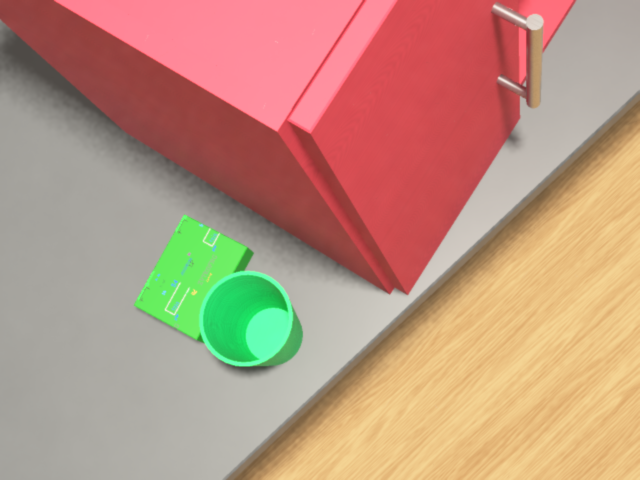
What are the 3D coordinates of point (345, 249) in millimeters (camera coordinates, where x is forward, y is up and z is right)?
(884, -7, 20)

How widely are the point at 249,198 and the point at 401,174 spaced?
0.784 ft

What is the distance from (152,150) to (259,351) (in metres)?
0.224

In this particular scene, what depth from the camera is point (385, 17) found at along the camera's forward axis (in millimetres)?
562

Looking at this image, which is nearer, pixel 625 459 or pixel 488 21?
pixel 488 21

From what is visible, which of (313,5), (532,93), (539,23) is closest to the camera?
(313,5)

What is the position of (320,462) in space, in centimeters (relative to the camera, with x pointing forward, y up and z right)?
(165.9, -32.5, 0.1)

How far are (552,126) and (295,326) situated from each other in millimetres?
299

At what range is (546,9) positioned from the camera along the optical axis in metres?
1.036

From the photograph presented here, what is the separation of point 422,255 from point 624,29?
28.5 cm

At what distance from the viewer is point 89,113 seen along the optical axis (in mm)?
1109

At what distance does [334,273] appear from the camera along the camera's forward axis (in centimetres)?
103.2

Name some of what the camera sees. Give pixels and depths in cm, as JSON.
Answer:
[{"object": "box", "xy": [190, 274], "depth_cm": 102.7}]

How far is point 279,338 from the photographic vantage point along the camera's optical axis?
1024 millimetres

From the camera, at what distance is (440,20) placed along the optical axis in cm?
64.6

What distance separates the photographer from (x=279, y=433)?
1026 mm

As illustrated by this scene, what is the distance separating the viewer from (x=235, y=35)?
1.880 ft

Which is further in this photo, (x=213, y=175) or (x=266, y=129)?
(x=213, y=175)
